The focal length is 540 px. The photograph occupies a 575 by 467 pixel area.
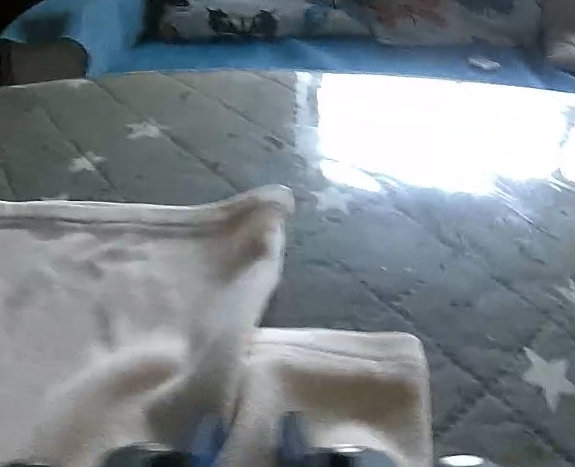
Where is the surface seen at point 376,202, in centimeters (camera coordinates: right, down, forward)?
(4.8, -1.7, 28.7)

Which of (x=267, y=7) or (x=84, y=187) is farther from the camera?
(x=267, y=7)

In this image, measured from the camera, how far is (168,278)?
0.240 meters

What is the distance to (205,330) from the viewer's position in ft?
0.687

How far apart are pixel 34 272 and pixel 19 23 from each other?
113.8cm

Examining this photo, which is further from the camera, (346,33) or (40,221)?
(346,33)

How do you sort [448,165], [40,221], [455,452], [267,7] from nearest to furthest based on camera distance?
1. [455,452]
2. [40,221]
3. [448,165]
4. [267,7]

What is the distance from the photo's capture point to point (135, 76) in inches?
17.13

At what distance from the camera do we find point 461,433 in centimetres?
17.8

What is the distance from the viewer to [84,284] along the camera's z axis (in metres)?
0.239

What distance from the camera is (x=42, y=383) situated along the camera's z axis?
0.194 meters

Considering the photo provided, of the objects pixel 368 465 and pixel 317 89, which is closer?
pixel 368 465

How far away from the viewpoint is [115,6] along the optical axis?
126.8 centimetres

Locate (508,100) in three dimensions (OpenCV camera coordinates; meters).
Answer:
(0.178, -0.110, 0.398)

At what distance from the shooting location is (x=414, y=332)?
0.711 ft

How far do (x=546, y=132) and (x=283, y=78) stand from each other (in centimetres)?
20.8

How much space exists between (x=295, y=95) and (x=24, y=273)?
0.775ft

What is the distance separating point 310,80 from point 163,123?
0.409ft

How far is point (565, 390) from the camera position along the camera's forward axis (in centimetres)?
19.1

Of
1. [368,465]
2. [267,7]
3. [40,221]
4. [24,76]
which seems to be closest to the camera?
[368,465]

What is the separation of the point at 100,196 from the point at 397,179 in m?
0.171

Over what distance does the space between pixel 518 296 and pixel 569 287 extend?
0.031 m

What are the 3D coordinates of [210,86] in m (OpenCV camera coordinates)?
(-0.059, -0.117, 0.408)
